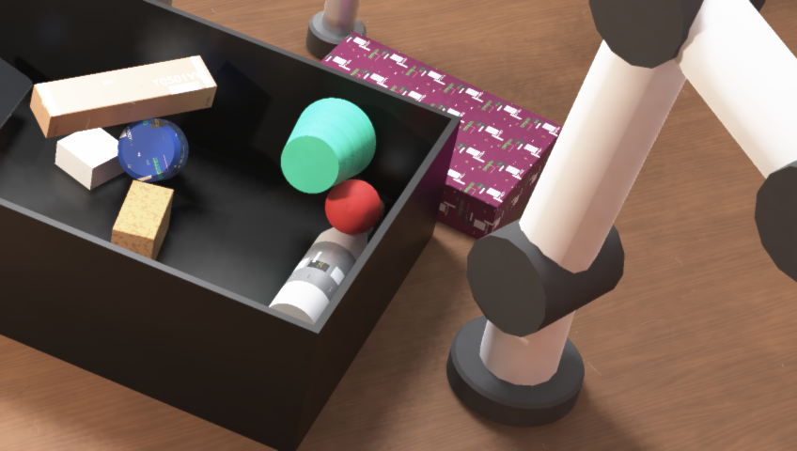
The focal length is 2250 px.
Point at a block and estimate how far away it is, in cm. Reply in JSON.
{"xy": [89, 157], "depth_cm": 248.7}
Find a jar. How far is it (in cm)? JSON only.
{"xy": [152, 149], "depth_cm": 243.1}
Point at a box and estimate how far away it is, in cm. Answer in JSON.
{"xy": [143, 219], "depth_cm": 238.7}
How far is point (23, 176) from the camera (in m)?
2.49
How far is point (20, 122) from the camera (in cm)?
256.2
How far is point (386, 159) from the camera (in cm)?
249.6
